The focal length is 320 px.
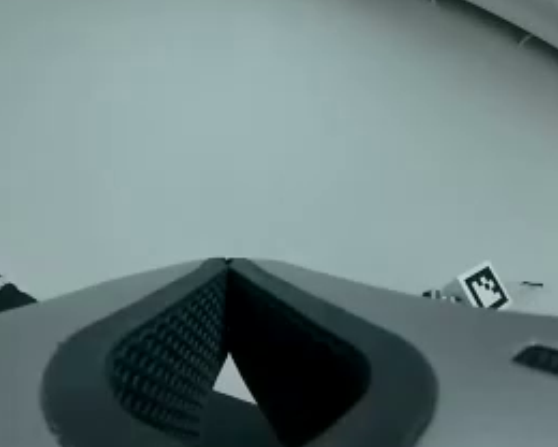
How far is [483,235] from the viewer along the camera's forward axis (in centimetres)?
126.6

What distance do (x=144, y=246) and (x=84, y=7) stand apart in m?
1.07

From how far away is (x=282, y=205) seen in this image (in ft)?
3.76

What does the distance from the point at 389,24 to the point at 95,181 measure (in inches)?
54.97

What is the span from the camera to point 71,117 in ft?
3.38

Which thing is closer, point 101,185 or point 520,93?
point 101,185

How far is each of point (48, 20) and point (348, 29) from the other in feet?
4.47

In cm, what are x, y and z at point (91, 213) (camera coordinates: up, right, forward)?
(0.0, -64.3, 104.3)

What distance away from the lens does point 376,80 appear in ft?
4.00

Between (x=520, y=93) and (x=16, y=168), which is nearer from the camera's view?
(x=16, y=168)

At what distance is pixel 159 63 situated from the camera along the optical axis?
1.09 metres

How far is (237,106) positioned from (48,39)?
892mm

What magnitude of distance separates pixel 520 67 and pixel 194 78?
161.1 centimetres

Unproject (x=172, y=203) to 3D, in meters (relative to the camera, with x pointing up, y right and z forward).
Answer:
(0.058, -0.359, 1.089)

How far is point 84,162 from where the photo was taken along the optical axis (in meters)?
1.04

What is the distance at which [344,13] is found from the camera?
3.978 ft

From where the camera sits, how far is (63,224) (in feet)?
3.37

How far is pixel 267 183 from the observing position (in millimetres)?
1140

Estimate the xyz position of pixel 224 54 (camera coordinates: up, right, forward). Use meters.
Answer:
(0.647, -0.207, 1.129)

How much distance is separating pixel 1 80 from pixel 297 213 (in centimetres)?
132.5
